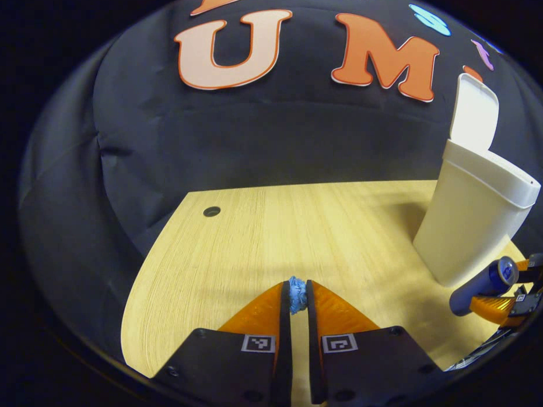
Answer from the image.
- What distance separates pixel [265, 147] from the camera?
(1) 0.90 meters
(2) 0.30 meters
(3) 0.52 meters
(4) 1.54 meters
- 3
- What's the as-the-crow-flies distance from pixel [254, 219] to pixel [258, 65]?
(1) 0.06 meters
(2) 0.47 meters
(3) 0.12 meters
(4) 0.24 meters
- 2
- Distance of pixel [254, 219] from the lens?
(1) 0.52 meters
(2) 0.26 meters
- 1
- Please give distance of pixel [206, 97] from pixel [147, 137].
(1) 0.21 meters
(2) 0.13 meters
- 1
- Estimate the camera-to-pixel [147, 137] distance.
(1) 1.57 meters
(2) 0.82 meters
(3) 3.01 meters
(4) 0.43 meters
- 4
